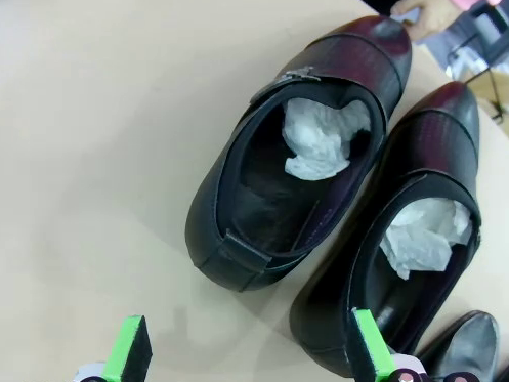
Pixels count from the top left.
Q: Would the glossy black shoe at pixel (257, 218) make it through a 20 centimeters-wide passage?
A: yes
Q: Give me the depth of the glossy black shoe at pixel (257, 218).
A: 0.232 meters
